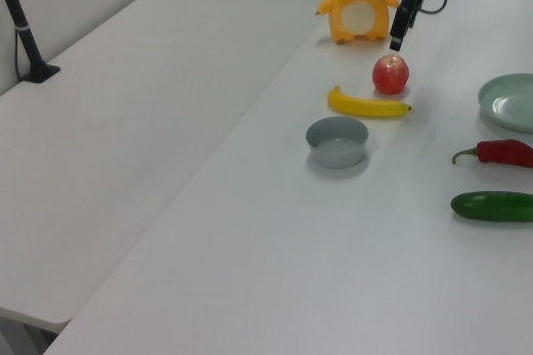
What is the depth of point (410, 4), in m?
1.162
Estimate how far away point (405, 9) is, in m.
1.141
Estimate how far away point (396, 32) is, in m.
1.170
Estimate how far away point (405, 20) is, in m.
1.148
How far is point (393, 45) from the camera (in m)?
1.210
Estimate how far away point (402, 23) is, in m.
1.152
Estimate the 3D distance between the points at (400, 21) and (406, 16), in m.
0.016
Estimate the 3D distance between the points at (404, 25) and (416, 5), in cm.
5.5
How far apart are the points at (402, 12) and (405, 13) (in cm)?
0.6
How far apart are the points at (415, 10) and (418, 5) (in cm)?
1.1
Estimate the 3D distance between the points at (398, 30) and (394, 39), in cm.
2.5
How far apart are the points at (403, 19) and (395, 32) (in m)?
0.031
